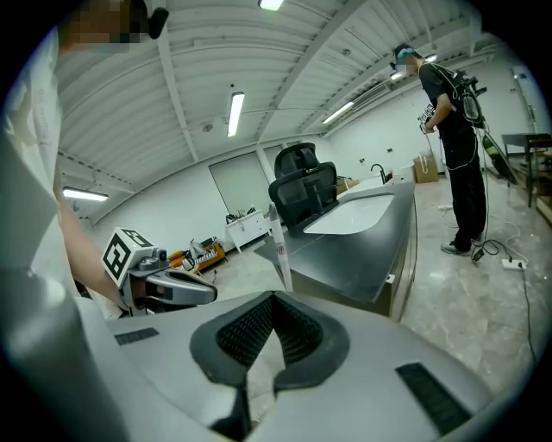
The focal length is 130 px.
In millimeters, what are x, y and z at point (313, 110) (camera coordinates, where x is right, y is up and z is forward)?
(1026, 3195, 2860)

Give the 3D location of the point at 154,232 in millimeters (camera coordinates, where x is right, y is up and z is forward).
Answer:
(-3172, -192, 2678)

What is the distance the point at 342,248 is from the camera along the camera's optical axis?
0.965ft

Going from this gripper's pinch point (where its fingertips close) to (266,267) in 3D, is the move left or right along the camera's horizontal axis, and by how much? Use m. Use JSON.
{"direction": "left", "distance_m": 0.158}

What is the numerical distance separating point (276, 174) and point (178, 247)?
11.428ft

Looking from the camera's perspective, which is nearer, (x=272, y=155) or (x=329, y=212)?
(x=329, y=212)

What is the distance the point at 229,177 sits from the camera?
11.527ft

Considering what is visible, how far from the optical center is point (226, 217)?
323.0 centimetres

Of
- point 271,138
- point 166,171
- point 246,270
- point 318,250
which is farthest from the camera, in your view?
point 271,138

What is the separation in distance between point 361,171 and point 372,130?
149.9 cm

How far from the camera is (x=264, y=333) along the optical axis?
0.277 feet

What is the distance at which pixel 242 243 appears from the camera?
10.663 feet

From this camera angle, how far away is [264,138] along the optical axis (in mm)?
3631

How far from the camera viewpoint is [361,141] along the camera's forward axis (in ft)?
12.015

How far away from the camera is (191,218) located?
3073mm

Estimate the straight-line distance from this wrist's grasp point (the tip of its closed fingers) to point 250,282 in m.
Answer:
1.831

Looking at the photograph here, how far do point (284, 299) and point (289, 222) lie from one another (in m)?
0.683

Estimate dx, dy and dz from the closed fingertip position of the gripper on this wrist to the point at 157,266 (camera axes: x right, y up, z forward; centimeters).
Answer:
(-19.2, -1.5, 6.1)

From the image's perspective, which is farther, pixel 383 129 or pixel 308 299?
pixel 383 129

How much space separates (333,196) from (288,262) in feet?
2.296

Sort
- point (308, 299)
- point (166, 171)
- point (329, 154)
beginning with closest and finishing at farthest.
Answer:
point (308, 299) < point (166, 171) < point (329, 154)

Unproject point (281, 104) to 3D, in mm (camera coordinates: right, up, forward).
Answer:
(116, 2752, 2363)

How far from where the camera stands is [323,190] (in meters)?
0.803

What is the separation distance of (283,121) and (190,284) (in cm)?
428.8

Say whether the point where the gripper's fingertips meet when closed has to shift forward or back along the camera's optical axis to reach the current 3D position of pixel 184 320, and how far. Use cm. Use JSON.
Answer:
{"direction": "back", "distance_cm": 5.7}

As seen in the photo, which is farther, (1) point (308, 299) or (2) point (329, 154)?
(2) point (329, 154)

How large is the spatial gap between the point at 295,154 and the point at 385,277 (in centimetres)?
72.8
